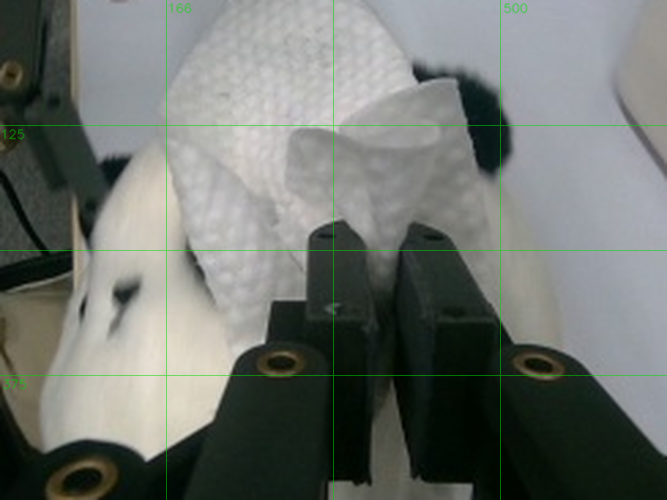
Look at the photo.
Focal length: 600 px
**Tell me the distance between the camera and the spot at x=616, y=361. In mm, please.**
255 millimetres

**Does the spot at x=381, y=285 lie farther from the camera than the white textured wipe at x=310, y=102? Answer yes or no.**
no

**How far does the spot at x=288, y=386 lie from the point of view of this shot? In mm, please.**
65 millimetres

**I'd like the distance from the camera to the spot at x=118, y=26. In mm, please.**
368 millimetres

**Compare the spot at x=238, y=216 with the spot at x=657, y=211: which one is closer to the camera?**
the spot at x=238, y=216

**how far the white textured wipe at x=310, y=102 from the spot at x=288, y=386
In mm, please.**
88 millimetres

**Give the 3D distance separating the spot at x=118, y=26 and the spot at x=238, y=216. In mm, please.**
308 millimetres

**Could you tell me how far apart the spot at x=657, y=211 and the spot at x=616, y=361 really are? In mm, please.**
80 millimetres

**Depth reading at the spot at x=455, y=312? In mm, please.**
78 millimetres

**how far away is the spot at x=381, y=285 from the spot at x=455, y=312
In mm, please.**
24 millimetres

